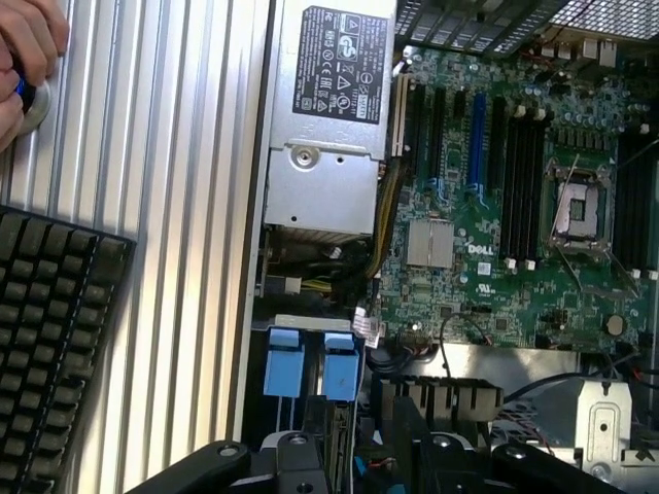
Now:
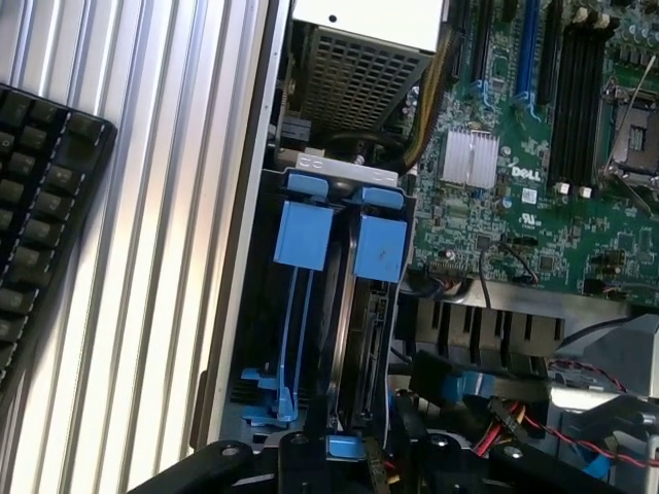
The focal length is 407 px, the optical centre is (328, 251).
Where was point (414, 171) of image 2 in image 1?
[377, 275]
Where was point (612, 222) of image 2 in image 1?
[558, 284]
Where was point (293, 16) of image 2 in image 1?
[265, 221]
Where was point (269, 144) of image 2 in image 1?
[255, 300]
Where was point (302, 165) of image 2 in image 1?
[279, 323]
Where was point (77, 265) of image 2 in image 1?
[112, 353]
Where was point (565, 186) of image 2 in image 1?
[512, 262]
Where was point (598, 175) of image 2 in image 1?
[544, 245]
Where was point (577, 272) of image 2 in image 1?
[529, 329]
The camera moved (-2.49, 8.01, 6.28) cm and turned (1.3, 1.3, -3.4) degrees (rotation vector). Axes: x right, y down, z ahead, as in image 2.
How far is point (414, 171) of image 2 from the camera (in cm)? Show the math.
Same point in image 1: (377, 275)
Lens distortion: small
Corrected for the turn = (377, 275) rotated by (-1.3, -1.3, 3.4) degrees = (366, 287)
Shift in y = 287 - 171 = 116 px
Pixels from centre = 287 - 251 = 36 px
Depth = (focal length · move down - pixels from centre · move ahead) / shift = (407 · 8.01 - 36 · 6.28) / 116 = (3260.07 - 226.08) / 116 = 3033.99 / 116 = 26.2 cm
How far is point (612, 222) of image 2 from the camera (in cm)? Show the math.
Same point in image 1: (558, 284)
Lens distortion: small
Corrected for the turn = (558, 284) rotated by (-1.3, -1.3, 3.4) degrees = (544, 306)
Shift in y = 306 - 222 = 84 px
Pixels from centre = 306 - 251 = 55 px
Depth = (focal length · move down - pixels from centre · move ahead) / shift = (407 · 8.01 - 55 · 6.28) / 84 = (3260.07 - 345.4) / 84 = 2914.67 / 84 = 34.7 cm
